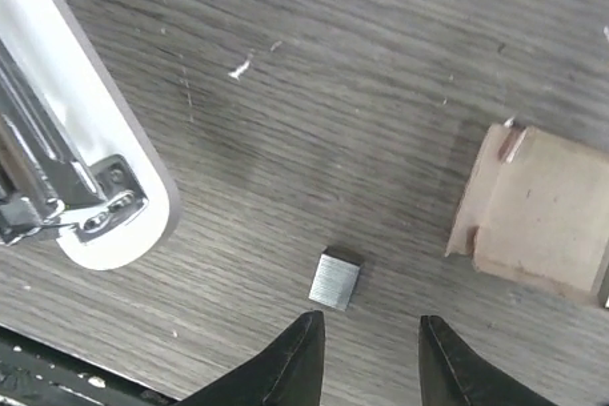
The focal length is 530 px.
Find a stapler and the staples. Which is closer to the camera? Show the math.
Stapler: at (79, 112), depth ≈ 11.0 cm
Staples: at (336, 280), depth ≈ 15.7 cm
Depths: 11.0 < 15.7
Answer: stapler
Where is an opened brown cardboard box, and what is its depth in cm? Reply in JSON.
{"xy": [599, 238], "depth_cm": 15.0}
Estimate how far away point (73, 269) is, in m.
0.18
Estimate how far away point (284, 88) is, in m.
0.15
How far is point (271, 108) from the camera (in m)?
0.15
